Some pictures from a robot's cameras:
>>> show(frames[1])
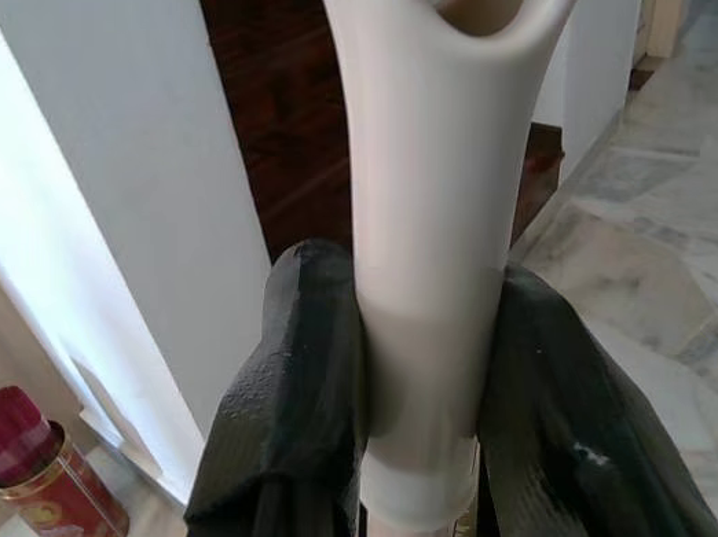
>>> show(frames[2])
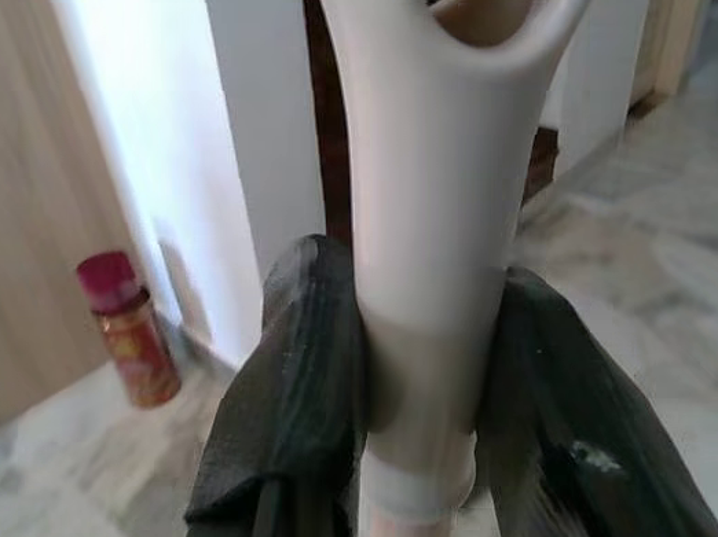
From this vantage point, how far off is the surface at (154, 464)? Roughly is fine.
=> Approx. 1006 millimetres.
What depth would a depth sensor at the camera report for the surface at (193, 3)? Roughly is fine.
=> Approx. 623 millimetres.
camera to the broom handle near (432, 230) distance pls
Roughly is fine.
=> Approx. 64 millimetres.
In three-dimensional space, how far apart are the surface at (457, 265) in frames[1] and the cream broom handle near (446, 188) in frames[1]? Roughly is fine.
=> Approx. 10 millimetres.
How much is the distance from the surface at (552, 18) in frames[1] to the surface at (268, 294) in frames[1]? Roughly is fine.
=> Approx. 50 millimetres.
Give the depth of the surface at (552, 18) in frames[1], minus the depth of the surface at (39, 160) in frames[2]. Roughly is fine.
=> -913 millimetres.
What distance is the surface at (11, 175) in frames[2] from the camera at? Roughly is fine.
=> Approx. 949 millimetres.
